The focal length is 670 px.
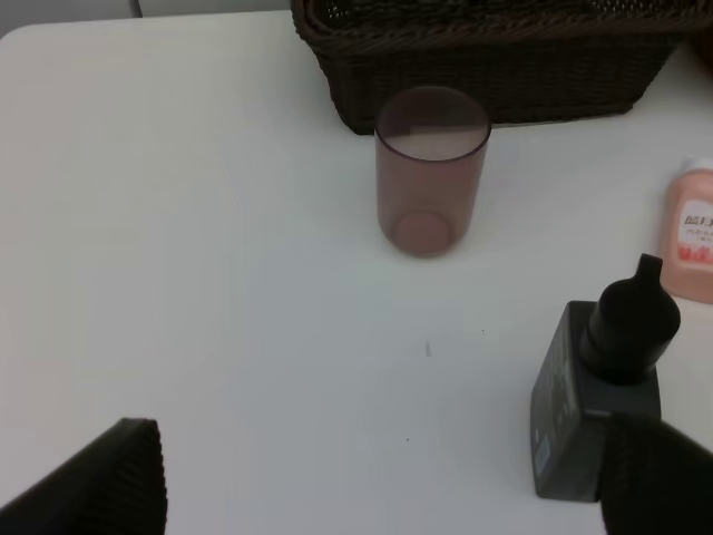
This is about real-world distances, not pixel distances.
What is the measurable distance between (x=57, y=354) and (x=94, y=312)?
0.109 feet

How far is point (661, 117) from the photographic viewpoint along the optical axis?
529mm

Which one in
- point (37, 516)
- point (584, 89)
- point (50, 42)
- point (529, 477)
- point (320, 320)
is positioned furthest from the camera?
point (50, 42)

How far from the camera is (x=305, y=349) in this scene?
0.398 meters

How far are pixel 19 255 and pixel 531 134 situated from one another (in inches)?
14.70

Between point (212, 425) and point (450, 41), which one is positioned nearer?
point (212, 425)

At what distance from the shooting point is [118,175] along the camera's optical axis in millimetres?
494

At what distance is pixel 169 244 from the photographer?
0.451 metres

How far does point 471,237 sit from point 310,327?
127 mm

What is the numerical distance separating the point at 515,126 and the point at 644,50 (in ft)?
0.338

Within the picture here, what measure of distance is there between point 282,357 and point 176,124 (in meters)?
0.236

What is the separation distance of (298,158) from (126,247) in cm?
13.9

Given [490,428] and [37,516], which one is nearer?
[37,516]

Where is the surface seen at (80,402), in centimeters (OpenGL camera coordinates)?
(-15.6, -7.3, -37.7)

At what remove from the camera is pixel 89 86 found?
0.563 metres

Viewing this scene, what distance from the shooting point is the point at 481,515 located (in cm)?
33.5

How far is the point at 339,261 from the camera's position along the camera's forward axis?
440 millimetres

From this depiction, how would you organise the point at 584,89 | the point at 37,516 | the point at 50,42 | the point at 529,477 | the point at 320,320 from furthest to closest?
the point at 50,42, the point at 584,89, the point at 320,320, the point at 529,477, the point at 37,516

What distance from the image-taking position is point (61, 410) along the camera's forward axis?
374 mm

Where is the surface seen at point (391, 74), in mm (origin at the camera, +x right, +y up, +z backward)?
(20, 136, -466)

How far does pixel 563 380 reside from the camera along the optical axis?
0.292m

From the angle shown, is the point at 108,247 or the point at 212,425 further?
the point at 108,247

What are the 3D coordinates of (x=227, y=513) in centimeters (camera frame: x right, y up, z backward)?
(-6.7, -12.0, -33.7)
